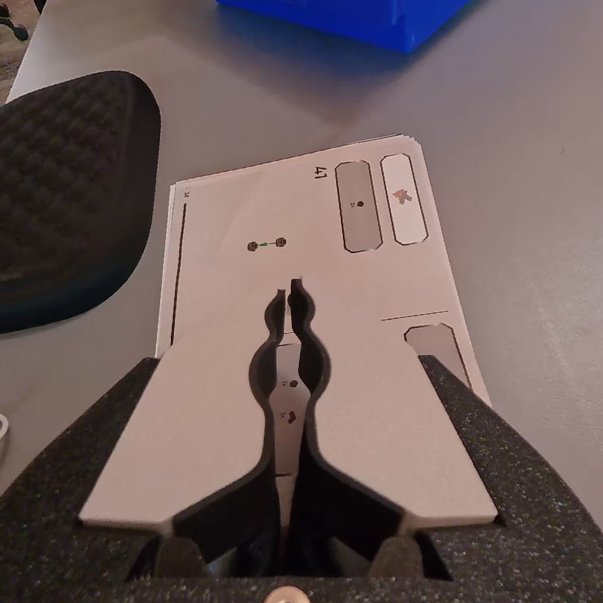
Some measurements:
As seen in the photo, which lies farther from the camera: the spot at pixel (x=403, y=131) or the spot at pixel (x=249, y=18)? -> spot at pixel (x=249, y=18)
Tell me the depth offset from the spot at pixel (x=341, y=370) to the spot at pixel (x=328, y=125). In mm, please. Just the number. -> 152
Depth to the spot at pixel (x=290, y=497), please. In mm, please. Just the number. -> 143
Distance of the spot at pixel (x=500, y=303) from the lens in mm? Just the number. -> 168
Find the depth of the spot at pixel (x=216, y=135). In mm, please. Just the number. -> 257
